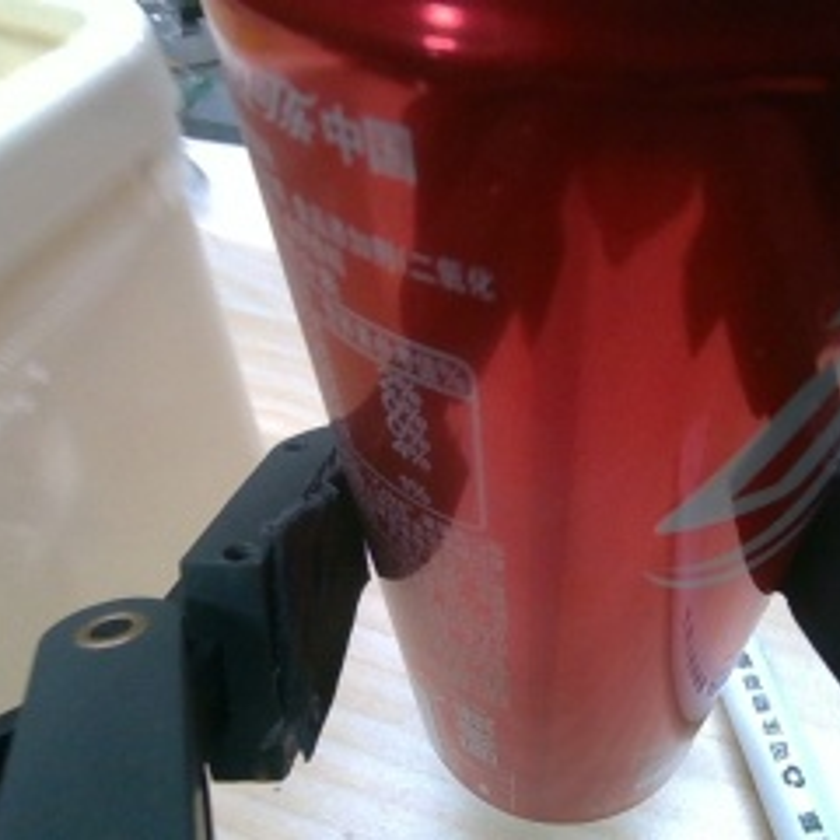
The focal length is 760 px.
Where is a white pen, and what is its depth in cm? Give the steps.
Pixel: (764, 722)
Edge pixels: (747, 758), (799, 737)
Size in pixels = √((799 − 747)² + (758 − 737)²) = 56 px
Physical size ≈ 1.3 cm
Distance from the camera = focal length × physical size / size in pixels = 760 × 1.3 / 56 = 17.6 cm
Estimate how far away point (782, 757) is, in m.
0.18
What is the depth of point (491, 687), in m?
0.09
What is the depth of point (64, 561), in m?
0.14
